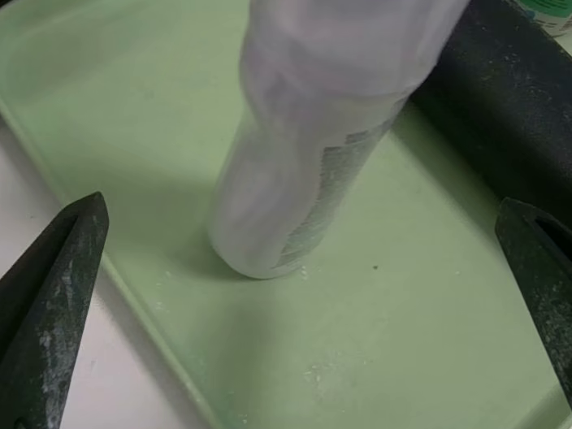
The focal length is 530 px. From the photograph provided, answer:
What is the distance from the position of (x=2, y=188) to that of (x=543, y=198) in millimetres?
213

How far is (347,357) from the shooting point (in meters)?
0.195

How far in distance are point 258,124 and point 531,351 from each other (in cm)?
15.5

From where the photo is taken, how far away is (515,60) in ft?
0.735

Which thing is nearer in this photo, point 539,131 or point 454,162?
point 539,131

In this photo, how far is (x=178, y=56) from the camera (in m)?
0.239

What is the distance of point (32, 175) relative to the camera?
20.4 centimetres

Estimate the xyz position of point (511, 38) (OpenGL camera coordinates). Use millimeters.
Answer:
(96, 75, -231)

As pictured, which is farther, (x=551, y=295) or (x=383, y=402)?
(x=383, y=402)

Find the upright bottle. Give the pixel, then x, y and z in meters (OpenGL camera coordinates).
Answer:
[309,137], at (0.005, 0.017, -0.115)

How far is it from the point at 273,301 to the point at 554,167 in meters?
0.119

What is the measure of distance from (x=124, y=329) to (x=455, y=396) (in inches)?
4.91

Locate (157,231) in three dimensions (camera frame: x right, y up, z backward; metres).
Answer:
(-0.050, -0.007, -0.201)

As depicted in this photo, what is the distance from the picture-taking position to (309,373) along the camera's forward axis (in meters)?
0.190

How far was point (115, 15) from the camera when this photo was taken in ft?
0.795

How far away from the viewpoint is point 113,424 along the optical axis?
17.1 cm

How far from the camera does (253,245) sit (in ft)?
0.562

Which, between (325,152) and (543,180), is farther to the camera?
(543,180)
